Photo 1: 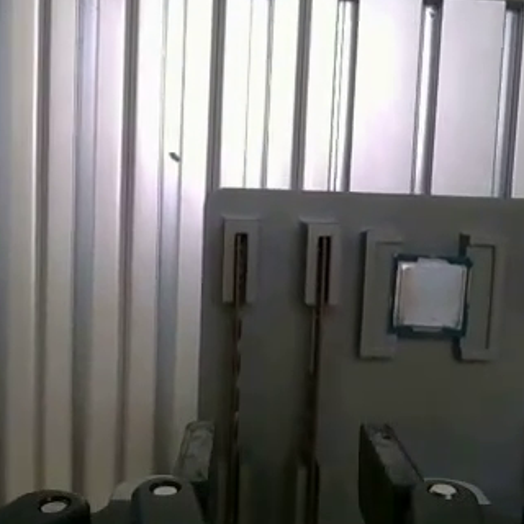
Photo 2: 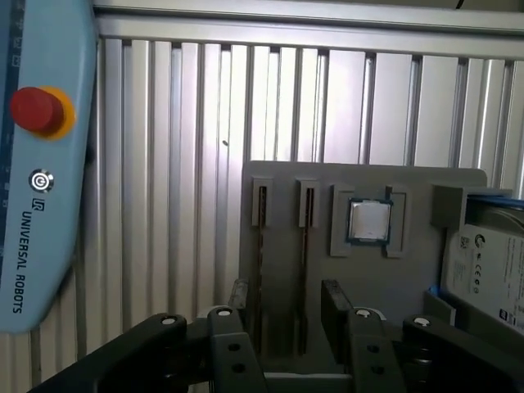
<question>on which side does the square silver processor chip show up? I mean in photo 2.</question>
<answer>right</answer>
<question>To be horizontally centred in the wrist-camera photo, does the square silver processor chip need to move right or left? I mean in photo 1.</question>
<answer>left</answer>
